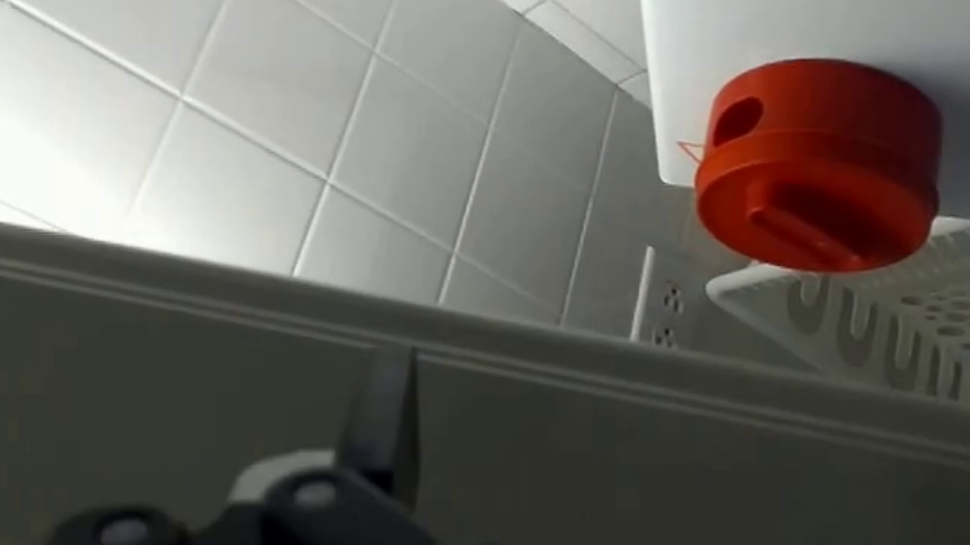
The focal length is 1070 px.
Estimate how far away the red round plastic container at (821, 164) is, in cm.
50.8
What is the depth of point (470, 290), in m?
0.784
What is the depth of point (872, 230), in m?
0.530
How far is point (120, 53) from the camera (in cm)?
66.2
